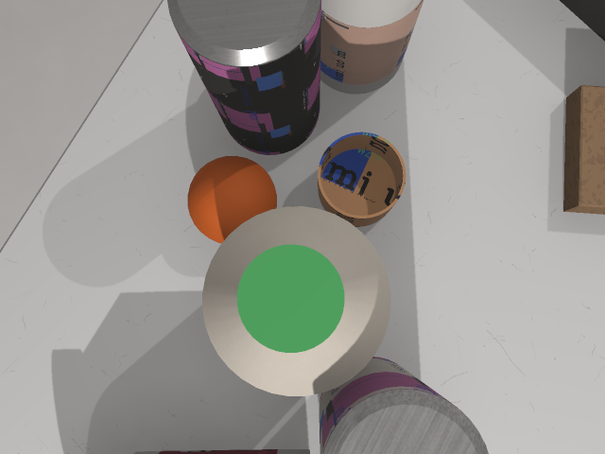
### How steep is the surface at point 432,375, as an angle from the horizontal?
0 degrees

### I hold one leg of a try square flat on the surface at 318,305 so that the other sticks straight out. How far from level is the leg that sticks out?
90 degrees

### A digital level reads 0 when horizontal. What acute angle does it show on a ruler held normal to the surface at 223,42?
89 degrees

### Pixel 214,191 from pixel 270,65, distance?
9.3 cm

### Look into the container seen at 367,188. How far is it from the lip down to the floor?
2.8 cm

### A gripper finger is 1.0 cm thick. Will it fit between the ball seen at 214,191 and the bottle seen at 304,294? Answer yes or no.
No

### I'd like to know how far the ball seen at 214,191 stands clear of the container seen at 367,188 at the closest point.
2.1 cm

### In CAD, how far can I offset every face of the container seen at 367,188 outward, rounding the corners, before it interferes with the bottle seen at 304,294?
1.3 cm

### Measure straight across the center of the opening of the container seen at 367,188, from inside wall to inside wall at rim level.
4.0 cm

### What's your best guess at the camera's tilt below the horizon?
83 degrees

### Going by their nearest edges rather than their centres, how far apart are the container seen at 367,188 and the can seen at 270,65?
1.6 cm

